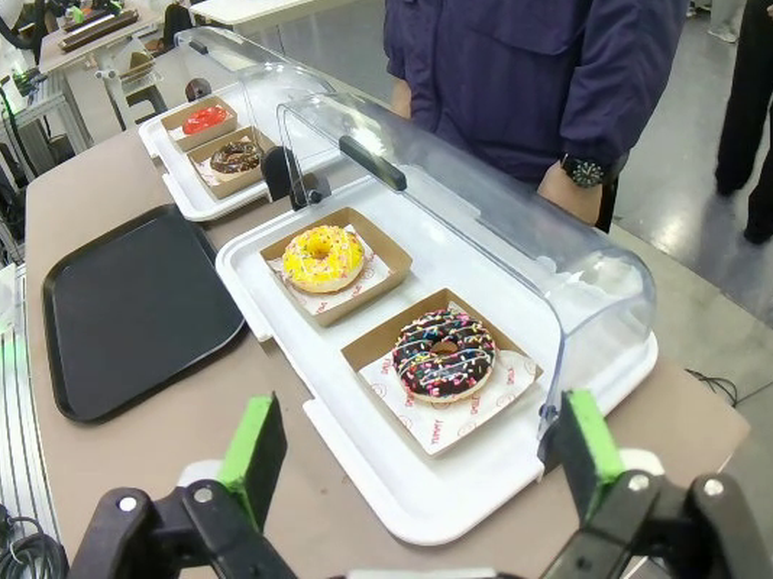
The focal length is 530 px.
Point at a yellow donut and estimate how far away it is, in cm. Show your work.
Location: (323, 259)
Endpoints: (282, 259), (362, 259)
Span in pixels = 362 − 282 = 80 px
True span ≈ 9.2 cm
Depth = focal length × true span / span in pixels = 530 × 9.2 / 80 = 61.0 cm
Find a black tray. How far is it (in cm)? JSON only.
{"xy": [136, 304], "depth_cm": 62.6}
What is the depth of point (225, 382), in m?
0.510
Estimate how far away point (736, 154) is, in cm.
158.5
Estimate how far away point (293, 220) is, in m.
0.655
